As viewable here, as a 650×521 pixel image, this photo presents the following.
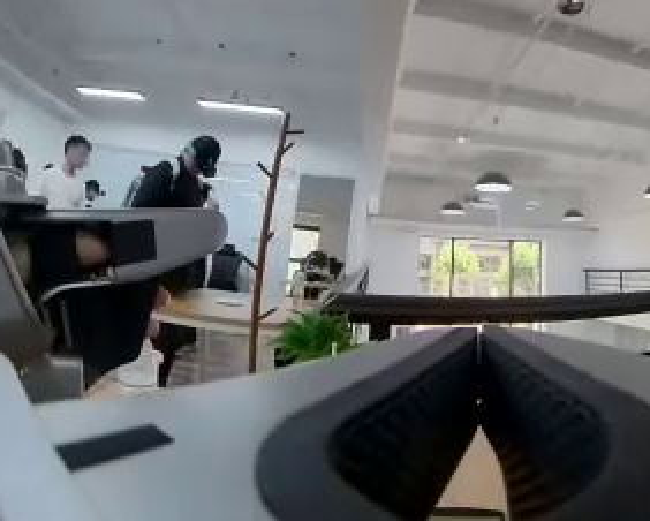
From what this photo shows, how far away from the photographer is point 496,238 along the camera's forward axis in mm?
6009

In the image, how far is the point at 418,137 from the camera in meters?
5.765

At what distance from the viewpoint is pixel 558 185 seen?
603.7 cm

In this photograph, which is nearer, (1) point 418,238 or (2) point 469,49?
(2) point 469,49

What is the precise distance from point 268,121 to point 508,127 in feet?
13.772

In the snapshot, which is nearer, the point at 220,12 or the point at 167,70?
the point at 220,12

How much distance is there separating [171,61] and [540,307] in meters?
6.323

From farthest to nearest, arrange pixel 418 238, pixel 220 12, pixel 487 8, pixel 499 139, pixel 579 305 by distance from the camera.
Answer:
pixel 418 238
pixel 499 139
pixel 220 12
pixel 487 8
pixel 579 305

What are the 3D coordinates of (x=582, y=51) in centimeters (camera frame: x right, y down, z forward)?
(273.0, -227.8, 265.8)

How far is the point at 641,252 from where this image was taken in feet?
15.835

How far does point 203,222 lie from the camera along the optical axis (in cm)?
20.4

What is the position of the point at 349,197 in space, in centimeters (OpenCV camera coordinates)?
(38.4, -106.7, 609.5)

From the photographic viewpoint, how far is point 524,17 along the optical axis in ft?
8.718

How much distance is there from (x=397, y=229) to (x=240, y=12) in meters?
4.374

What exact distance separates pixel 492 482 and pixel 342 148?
19.377 feet

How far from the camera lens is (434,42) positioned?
3.524 metres

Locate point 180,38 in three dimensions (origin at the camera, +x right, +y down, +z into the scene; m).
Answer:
(-2.304, -2.934, 4.618)

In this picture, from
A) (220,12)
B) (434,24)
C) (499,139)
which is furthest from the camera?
(499,139)

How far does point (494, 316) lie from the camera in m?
1.005

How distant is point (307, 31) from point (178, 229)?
4.600 metres

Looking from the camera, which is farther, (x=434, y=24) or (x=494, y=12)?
(x=434, y=24)

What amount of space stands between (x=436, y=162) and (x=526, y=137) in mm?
1841

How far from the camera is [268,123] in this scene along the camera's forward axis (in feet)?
19.443
